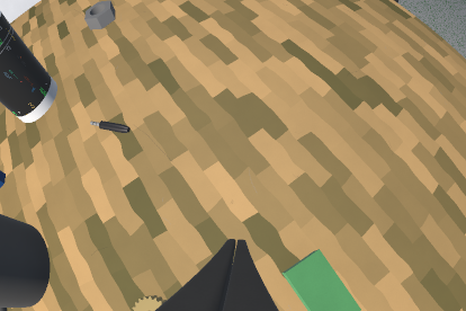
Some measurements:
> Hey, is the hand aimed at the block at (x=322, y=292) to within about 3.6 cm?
no
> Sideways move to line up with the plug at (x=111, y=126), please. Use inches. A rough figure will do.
left by 5 in
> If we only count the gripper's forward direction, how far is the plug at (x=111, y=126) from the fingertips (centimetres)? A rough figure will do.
11 cm
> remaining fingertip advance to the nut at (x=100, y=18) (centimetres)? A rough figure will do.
19 cm
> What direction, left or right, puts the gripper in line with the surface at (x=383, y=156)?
right
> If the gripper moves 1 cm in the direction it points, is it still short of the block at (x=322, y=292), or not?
yes
